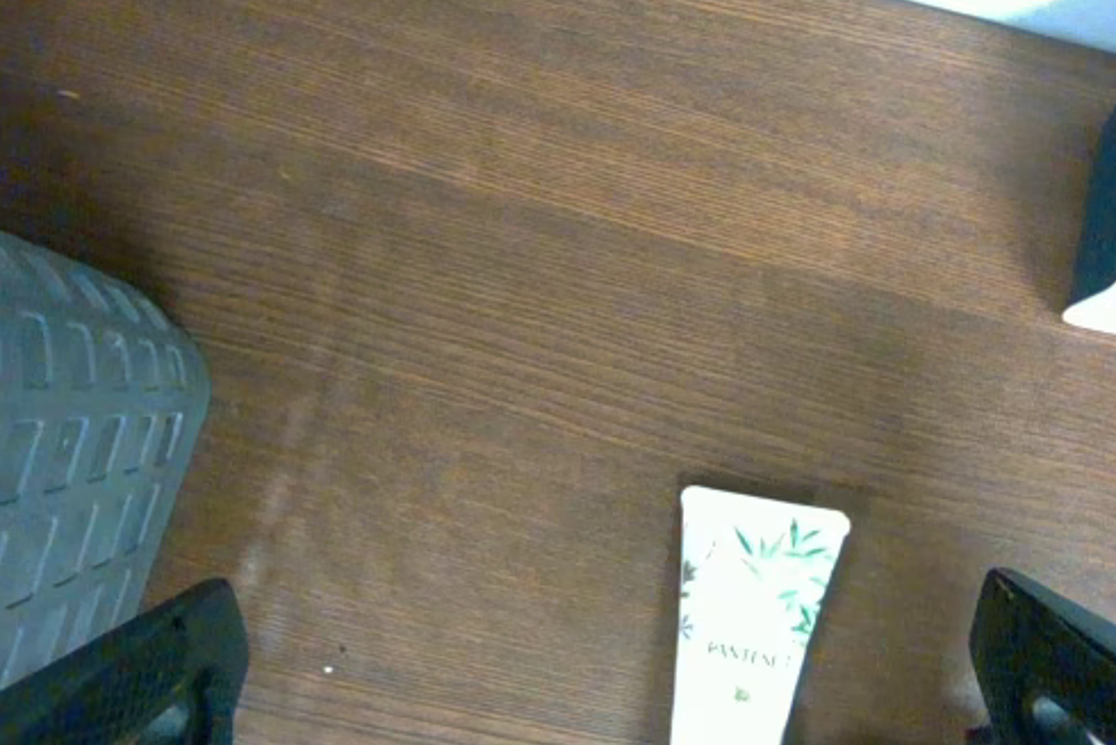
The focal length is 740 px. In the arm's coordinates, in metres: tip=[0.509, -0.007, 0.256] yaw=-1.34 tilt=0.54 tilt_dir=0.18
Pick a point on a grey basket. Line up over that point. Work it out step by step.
Grey basket: at (44, 372)
Spot straight below the gripper: (595, 471)
Gap right in the image: about -0.163 m
Gap up in the image: about 0.036 m
Image right, in the arm's axes = (cos(yaw), sin(yaw)) = (cos(-1.34), sin(-1.34)) = (0.229, -0.973)
Image up, in the arm's axes = (-sin(yaw), cos(yaw)) = (0.973, 0.229)
Move = gap right * image right + gap up * image up = -0.163 * (0.229, -0.973) + 0.036 * (0.973, 0.229) = (-0.002, 0.167) m
Target = tip + move = (0.509, -0.007) + (-0.002, 0.167) = (0.507, 0.160) m
Length of the move = sqrt((-0.002)^2 + 0.167^2) = 0.167 m
Lined up already (within 0.02 m)? 0.167 >= 0.02, so no
